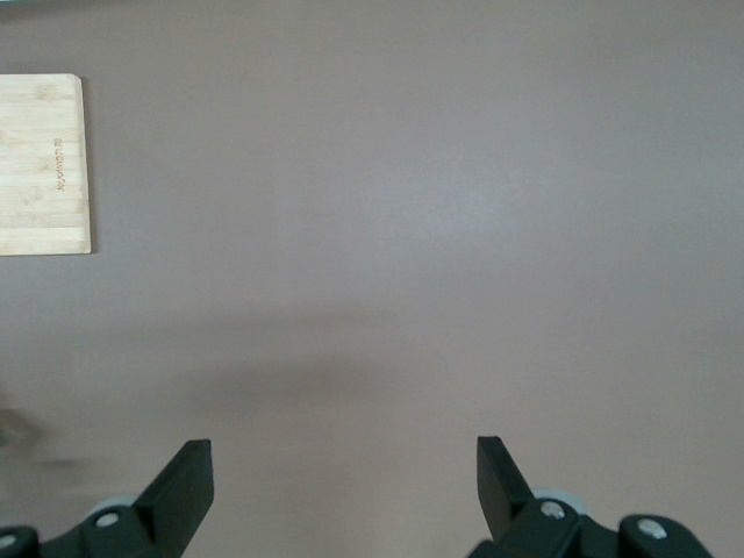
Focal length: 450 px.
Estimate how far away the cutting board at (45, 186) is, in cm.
59.5
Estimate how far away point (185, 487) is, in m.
0.128
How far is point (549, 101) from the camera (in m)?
0.602
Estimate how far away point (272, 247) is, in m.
0.622
